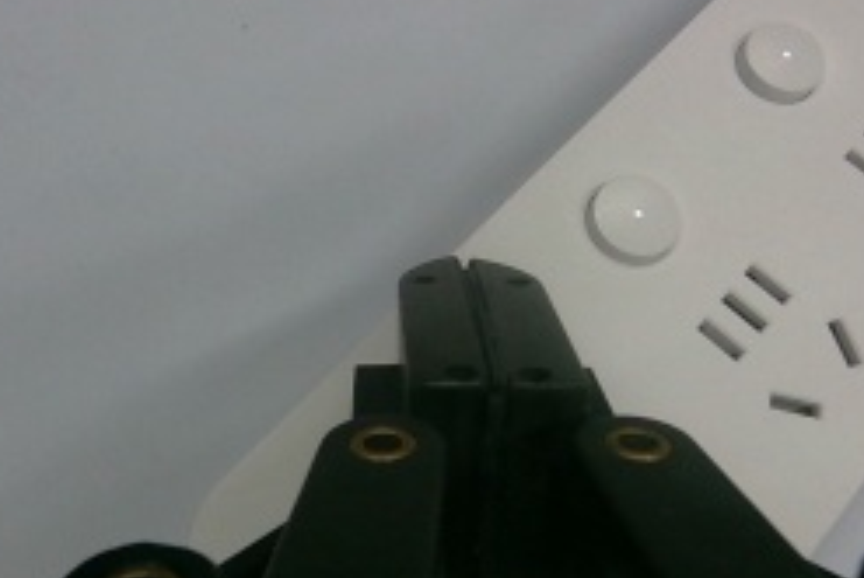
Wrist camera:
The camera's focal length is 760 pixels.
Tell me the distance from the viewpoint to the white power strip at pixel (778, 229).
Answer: 12.1 centimeters
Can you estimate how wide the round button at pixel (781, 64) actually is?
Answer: 1.5 centimeters
